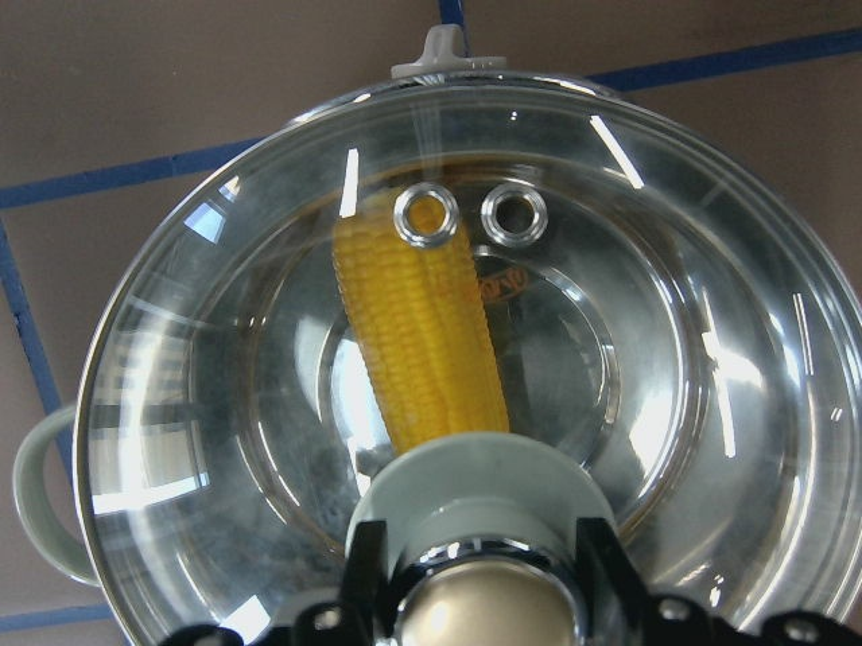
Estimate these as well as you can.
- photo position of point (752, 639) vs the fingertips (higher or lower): lower
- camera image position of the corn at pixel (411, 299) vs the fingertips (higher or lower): higher
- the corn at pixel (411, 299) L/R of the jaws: left
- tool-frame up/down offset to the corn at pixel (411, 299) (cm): up: 6
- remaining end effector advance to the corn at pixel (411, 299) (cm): 6
